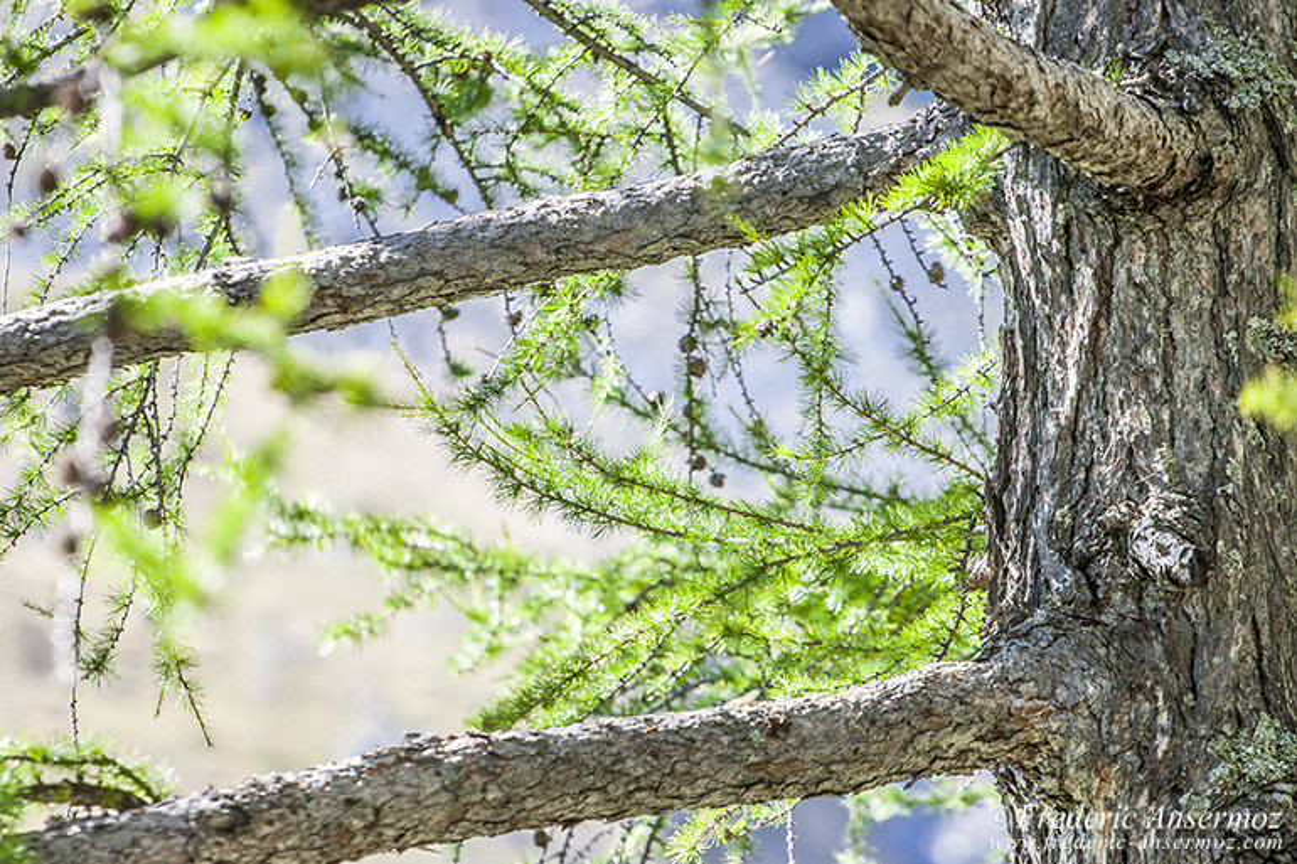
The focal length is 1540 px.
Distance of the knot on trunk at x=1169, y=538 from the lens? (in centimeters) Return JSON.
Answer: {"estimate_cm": 155}
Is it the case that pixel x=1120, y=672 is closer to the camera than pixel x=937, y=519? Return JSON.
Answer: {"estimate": true}
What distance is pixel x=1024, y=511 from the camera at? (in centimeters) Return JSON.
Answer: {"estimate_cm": 168}
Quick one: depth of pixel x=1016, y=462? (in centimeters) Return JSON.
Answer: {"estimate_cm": 170}
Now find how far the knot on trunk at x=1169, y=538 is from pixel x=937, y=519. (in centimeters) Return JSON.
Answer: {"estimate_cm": 35}
